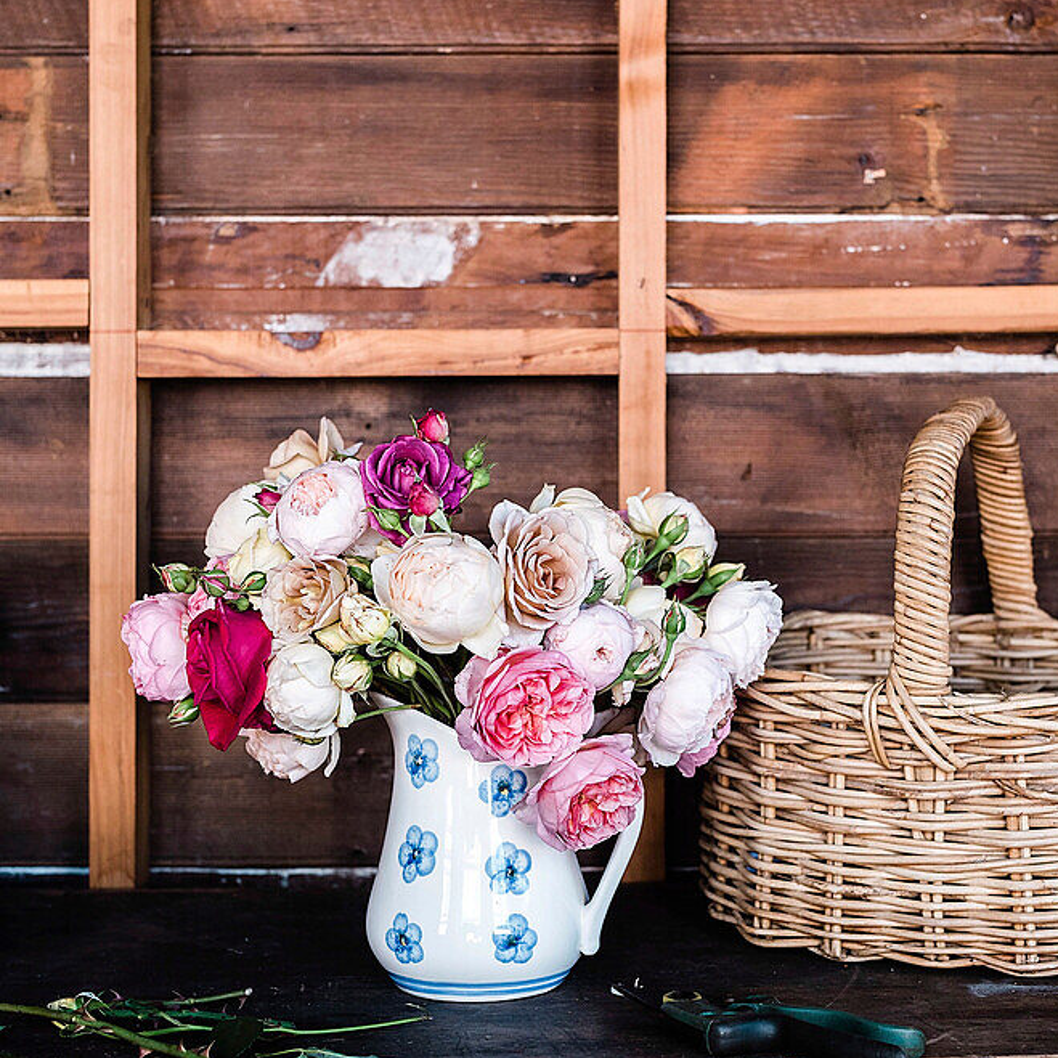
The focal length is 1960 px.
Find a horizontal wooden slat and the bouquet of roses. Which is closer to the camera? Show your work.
Horizontal wooden slat: at (374, 350), depth ≈ 173.1 cm
Bouquet of roses: at (456, 623), depth ≈ 128.2 cm
Compare the depths: 128.2 < 173.1
Answer: bouquet of roses
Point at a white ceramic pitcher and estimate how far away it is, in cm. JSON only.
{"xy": [474, 878], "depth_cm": 135.6}
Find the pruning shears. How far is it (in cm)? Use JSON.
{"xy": [785, 1033], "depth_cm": 127.6}
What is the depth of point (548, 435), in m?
1.798
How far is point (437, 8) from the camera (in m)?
1.792
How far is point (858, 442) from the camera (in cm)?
179.5
